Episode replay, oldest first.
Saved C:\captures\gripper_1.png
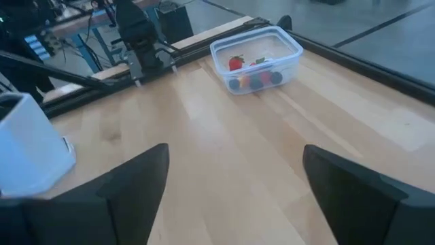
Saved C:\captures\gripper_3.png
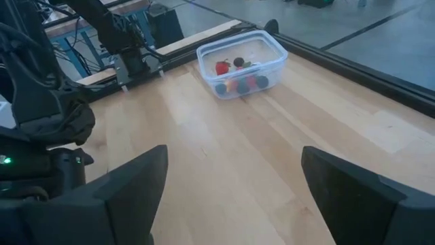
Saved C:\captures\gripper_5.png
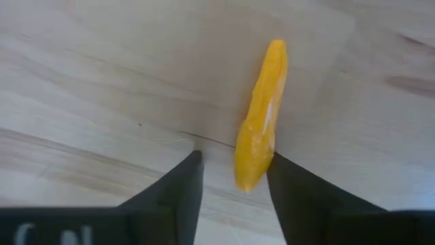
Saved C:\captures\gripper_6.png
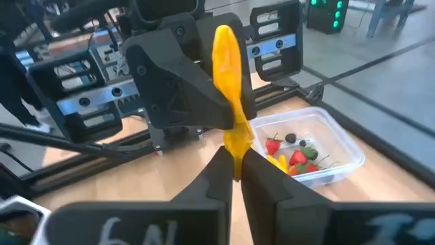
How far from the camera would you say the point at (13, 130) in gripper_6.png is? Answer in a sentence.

From the look of it, the point at (13, 130) in gripper_6.png is 405 millimetres from the camera.

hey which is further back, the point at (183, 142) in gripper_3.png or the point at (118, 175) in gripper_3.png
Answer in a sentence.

Of the point at (183, 142) in gripper_3.png and the point at (118, 175) in gripper_3.png, the camera is farther from the point at (183, 142) in gripper_3.png.

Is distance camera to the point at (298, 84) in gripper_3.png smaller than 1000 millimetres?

Yes

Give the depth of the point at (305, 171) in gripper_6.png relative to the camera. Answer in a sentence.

The point at (305, 171) in gripper_6.png sits 426 millimetres from the camera.

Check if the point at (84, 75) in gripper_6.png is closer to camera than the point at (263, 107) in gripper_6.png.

Yes

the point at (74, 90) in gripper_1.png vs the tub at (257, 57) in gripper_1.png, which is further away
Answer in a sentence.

Ranking the point at (74, 90) in gripper_1.png and the tub at (257, 57) in gripper_1.png by depth, the farther comes out as the point at (74, 90) in gripper_1.png.

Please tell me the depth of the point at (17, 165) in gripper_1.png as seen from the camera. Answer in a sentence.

The distance from the camera to the point at (17, 165) in gripper_1.png is 339 millimetres.

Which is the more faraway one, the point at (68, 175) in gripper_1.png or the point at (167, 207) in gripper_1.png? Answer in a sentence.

Of the point at (68, 175) in gripper_1.png and the point at (167, 207) in gripper_1.png, the more remote from the camera is the point at (68, 175) in gripper_1.png.

